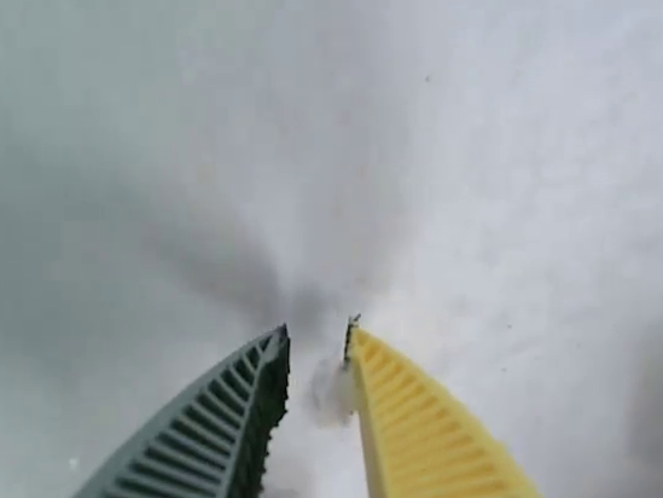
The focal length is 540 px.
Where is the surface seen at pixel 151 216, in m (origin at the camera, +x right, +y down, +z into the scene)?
(-0.044, -0.008, 0.134)

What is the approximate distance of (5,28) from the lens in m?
0.120

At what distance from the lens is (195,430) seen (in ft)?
0.305

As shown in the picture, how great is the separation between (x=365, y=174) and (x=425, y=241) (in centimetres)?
2.4

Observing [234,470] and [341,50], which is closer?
[234,470]

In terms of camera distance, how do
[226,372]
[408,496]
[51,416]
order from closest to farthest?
[408,496], [226,372], [51,416]

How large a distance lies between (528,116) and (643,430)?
0.330 feet

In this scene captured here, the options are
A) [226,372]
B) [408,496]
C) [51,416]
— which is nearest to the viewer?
[408,496]

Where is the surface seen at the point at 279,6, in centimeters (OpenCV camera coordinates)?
(-1.1, -5.3, 12.0)

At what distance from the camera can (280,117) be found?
0.128 m

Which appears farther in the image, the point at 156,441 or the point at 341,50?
the point at 341,50

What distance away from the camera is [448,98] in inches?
5.05

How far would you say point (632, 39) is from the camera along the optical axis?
0.411ft

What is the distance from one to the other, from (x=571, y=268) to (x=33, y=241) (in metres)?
0.137

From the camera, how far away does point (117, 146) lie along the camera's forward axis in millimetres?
129

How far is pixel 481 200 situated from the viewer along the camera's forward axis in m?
0.137

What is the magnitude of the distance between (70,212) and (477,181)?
0.100 meters

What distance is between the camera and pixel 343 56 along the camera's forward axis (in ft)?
0.408

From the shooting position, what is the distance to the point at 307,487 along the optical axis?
0.534 feet

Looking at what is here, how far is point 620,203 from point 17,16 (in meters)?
0.147

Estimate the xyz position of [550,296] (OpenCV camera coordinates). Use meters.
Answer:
(0.058, 0.013, 0.146)

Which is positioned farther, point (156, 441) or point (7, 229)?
point (7, 229)
